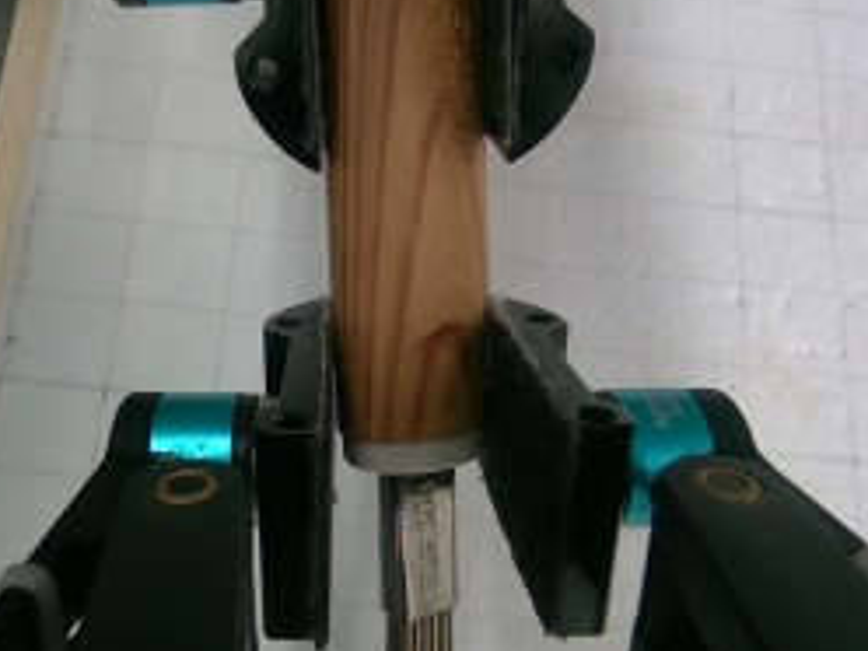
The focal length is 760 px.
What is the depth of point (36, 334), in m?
0.167
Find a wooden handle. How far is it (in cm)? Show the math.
Position in the image: (407, 218)
Edges: (329, 195), (483, 191)
Apparent size = sqrt((483 - 329)^2 + (195 - 191)^2) = 154 px
True size ≈ 1.7 cm
Depth = focal length * true size / apparent size = 760 * 1.7 / 154 = 8.4 cm
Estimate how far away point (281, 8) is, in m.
0.077
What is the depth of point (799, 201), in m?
0.185
